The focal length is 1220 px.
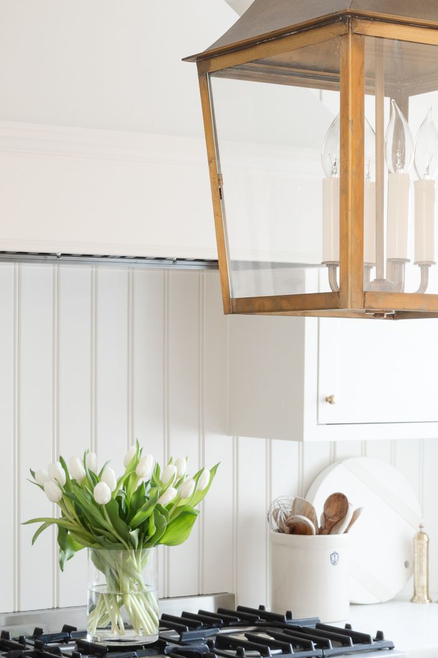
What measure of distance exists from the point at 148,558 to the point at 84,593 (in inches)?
18.1

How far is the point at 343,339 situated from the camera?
3181 millimetres

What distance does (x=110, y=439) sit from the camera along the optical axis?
3.23 m

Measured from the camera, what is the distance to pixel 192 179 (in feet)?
8.95

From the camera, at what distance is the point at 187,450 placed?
3373 mm

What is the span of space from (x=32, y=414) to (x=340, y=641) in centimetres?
96

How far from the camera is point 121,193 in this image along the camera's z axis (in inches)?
105

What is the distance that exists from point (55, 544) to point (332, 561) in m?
0.74

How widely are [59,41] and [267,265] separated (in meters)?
1.66

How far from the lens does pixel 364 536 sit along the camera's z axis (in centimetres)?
361

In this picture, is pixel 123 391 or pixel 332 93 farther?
pixel 123 391

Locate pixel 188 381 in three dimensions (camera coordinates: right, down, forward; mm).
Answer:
(-84, 147, 3377)

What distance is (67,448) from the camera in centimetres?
316

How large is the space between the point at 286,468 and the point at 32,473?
945mm

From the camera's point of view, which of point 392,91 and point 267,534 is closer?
point 392,91

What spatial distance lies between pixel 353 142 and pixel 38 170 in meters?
1.65

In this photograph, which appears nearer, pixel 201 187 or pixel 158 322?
pixel 201 187

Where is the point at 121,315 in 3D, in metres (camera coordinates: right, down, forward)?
(-0.26, -0.04, 3.26)

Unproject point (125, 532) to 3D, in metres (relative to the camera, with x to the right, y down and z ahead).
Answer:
(-0.21, 0.46, 2.74)

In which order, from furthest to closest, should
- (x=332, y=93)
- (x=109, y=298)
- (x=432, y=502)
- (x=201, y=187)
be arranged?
(x=432, y=502) → (x=109, y=298) → (x=201, y=187) → (x=332, y=93)

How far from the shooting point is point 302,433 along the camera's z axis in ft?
10.3

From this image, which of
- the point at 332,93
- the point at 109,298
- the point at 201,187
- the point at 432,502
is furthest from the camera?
the point at 432,502

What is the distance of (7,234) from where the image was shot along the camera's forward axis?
2549mm
